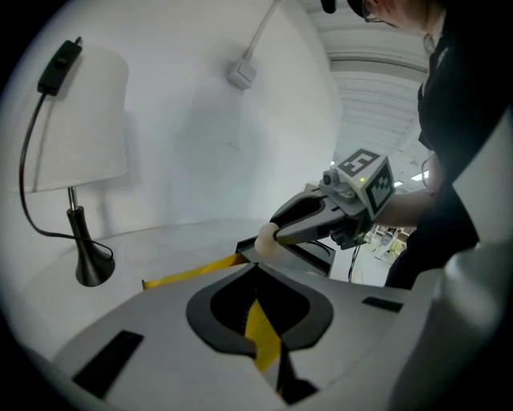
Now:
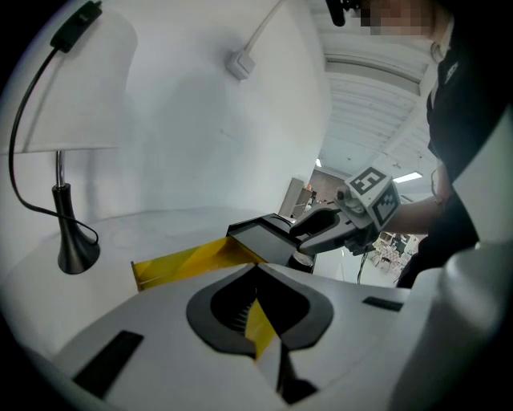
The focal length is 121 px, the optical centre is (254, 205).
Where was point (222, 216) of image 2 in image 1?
[234, 228]
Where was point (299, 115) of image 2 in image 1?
[308, 120]
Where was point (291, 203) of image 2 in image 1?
hidden
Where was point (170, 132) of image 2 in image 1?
[178, 149]
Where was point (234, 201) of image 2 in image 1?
[246, 211]
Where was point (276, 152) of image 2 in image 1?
[288, 160]
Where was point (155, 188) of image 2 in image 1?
[167, 204]
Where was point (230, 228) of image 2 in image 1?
[239, 245]
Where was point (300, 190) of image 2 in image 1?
hidden
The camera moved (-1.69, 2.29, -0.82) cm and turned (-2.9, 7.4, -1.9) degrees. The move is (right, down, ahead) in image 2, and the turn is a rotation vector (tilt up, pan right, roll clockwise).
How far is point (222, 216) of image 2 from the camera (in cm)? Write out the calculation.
Match in image 1: (234, 228)
Lens distortion: small
With the camera's turn undone = (234, 228) rotated by (2.9, -7.4, 1.9) degrees = (217, 221)
Disparity in x = 217 - 222 = -5 px, too small to triangulate
Estimated depth: about 48.4 cm
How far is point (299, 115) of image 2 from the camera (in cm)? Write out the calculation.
Match in image 1: (308, 120)
Lens distortion: too large to triangulate
Estimated depth: about 80.6 cm
